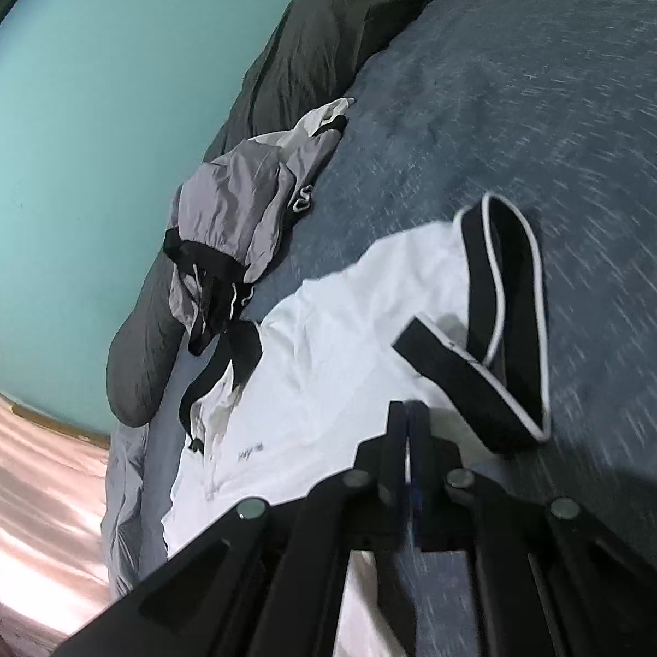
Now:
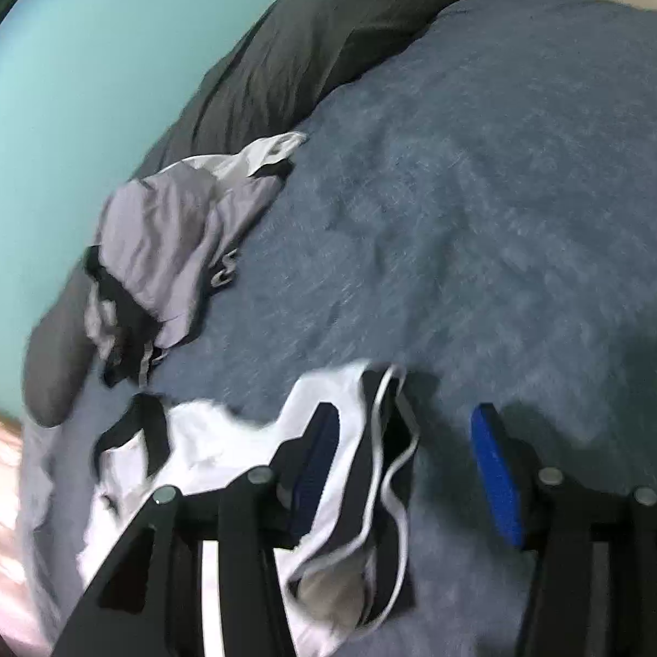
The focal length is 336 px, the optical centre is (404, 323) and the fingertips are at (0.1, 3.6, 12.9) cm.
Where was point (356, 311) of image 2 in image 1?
[422, 167]
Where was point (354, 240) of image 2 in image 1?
[411, 135]
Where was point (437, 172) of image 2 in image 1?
[465, 71]
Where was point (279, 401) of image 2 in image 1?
[365, 250]
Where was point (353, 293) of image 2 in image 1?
[416, 159]
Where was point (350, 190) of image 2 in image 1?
[401, 110]
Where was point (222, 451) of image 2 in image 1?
[313, 309]
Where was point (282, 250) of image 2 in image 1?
[352, 167]
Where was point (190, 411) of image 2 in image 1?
[280, 308]
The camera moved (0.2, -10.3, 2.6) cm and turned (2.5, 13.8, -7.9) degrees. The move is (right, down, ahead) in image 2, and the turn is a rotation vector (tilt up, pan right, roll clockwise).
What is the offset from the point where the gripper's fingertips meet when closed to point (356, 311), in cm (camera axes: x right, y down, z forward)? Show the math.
Match in image 1: (422, 167)
Lens distortion: too large to triangulate
Depth ≈ 21.3 cm
Right of the camera = (x - centre x) * depth / focal length = (356 - 404) * 21.3 / 336 = -3.0 cm
Down from the camera = (y - centre y) * depth / focal length = (311 - 323) * 21.3 / 336 = -0.8 cm
From the fingertips = (right, down, depth) - fingertips = (-3.0, -0.8, 21.3) - (0.1, 3.6, 12.9) = (-3.1, -4.4, 8.4) cm
Would closing now pinch that exact spot? no
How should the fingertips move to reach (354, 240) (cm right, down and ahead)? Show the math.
Match in image 1: (411, 135)
Lens distortion: too large to triangulate
Depth ≈ 25.3 cm
Right of the camera ≈ -3.9 cm
Down from the camera ≈ -6.4 cm
From the fingertips = (right, down, depth) - fingertips = (-3.9, -6.4, 25.3) - (0.1, 3.6, 12.9) = (-4.0, -10.0, 12.4) cm
Would closing now pinch that exact spot? no
